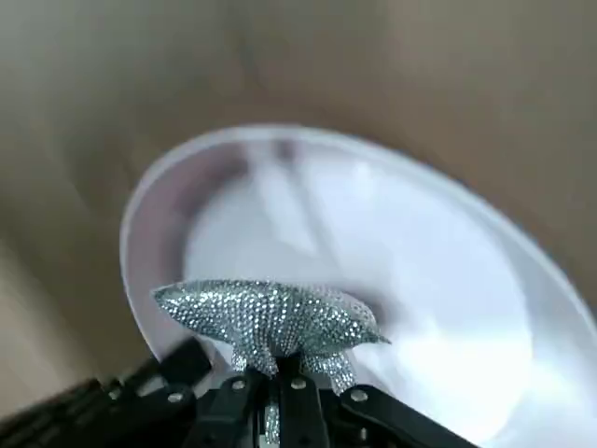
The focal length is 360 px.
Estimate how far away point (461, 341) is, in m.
0.129
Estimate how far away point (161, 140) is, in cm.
14.8
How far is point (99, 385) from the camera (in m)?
0.178
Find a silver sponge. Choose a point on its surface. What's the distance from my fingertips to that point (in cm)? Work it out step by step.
Where the fingertips would meet: pixel (279, 352), depth ≈ 15.6 cm
Silver sponge: pixel (266, 315), depth ≈ 12.1 cm
Ahead = object depth - fingertip depth = 12.1 - 15.6 = -3.5 cm
Right of the fingertips ≈ -0.3 cm
Down from the fingertips ≈ -2.5 cm
Distance = √(ahead² + right² + down²) = √((-3.5)² + (-0.3)² + (-2.5)²) = 4.3 cm
